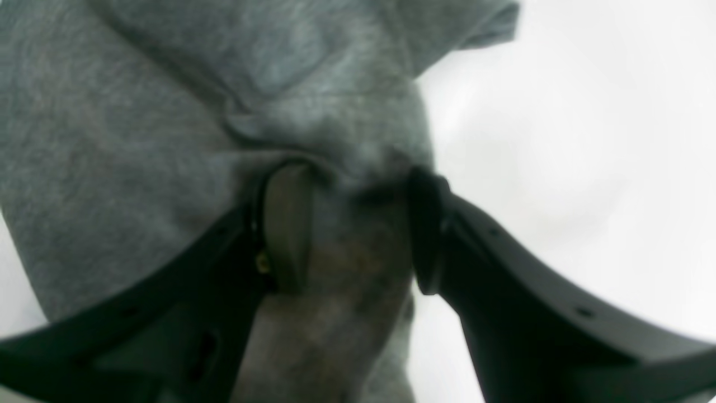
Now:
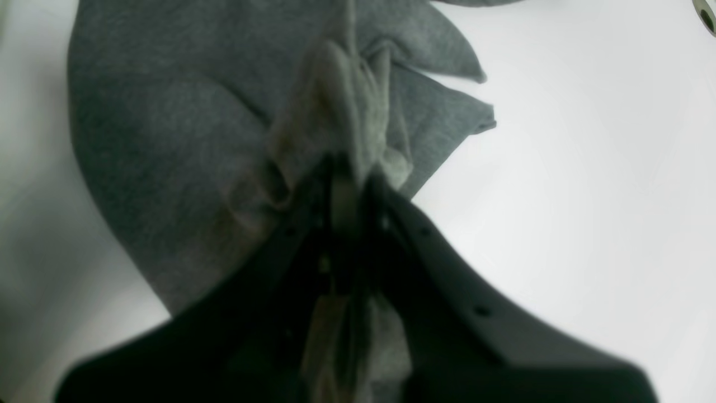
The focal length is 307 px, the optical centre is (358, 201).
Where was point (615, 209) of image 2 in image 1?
out of view
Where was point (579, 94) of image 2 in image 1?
out of view
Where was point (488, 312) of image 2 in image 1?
on the gripper
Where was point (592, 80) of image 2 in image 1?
out of view
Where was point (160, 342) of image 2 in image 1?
on the gripper
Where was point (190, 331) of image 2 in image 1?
on the gripper
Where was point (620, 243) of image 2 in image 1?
out of view
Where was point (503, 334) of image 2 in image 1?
on the gripper
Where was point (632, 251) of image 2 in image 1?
out of view
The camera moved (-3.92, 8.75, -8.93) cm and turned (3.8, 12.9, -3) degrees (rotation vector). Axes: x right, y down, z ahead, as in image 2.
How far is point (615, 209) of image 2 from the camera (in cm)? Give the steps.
In image 1: out of view, so can't triangulate
Depth ≈ 27.6 cm
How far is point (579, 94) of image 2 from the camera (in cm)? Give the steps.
In image 1: out of view, so can't triangulate
Depth ≈ 28.1 cm
